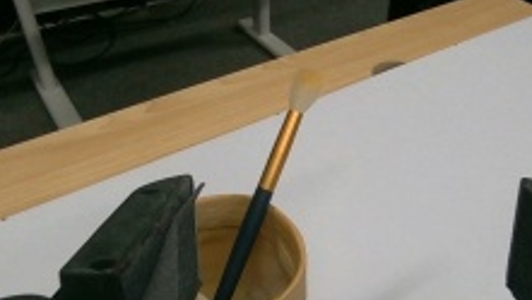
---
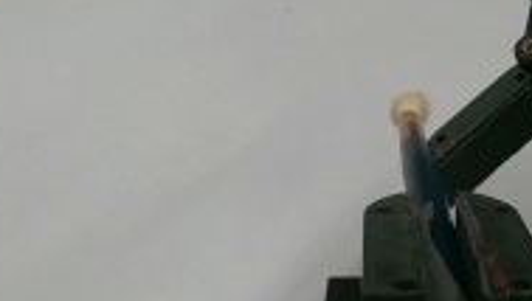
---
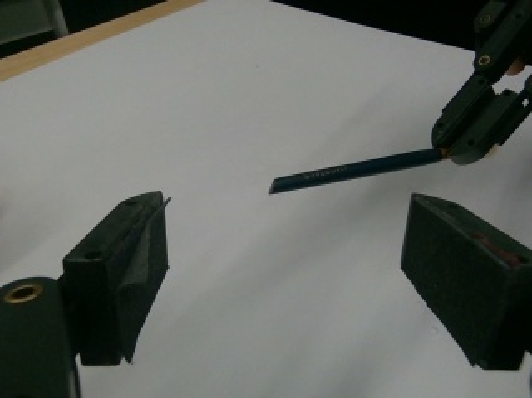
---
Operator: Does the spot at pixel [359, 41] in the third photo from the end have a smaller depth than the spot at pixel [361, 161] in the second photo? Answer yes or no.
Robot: no
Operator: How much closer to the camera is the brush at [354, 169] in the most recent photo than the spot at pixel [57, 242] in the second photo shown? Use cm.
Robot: 10.7
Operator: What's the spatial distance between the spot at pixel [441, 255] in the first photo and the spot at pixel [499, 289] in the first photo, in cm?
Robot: 3.7
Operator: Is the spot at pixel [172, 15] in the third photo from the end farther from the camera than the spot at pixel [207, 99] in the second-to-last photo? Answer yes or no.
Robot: yes
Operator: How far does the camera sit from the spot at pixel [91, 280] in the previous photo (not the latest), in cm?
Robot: 24.8
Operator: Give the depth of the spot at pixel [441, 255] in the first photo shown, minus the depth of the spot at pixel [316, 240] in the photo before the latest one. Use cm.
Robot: 4.0
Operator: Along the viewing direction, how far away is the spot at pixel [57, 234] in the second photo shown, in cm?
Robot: 26.8
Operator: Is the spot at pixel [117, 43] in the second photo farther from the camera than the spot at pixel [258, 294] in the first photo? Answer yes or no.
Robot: yes
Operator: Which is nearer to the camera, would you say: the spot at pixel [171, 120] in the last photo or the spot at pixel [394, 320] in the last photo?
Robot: spot at pixel [394, 320] in the last photo
